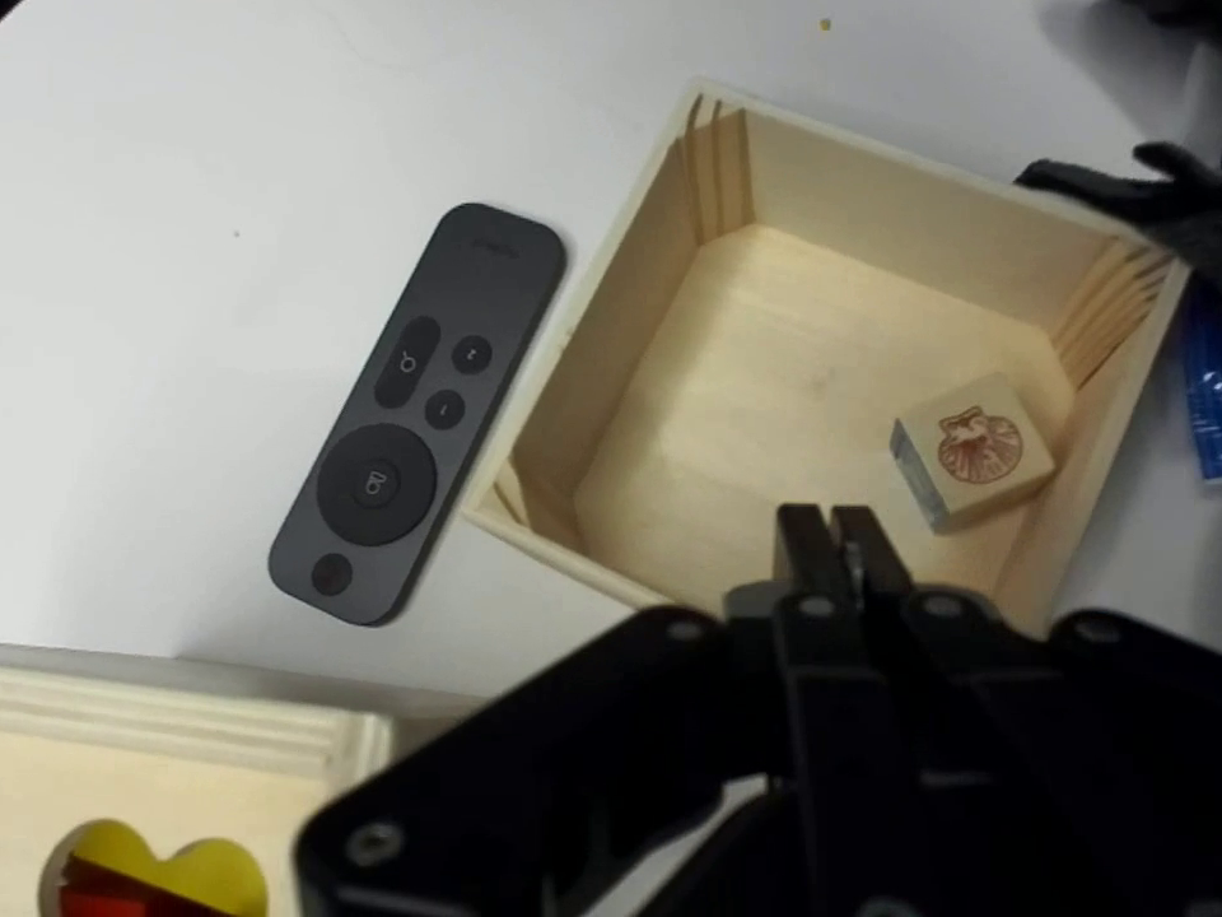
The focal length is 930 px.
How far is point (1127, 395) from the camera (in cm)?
20.8
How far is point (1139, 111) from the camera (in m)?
0.291
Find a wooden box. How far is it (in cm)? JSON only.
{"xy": [828, 278], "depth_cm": 28.9}
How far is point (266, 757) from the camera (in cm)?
13.3
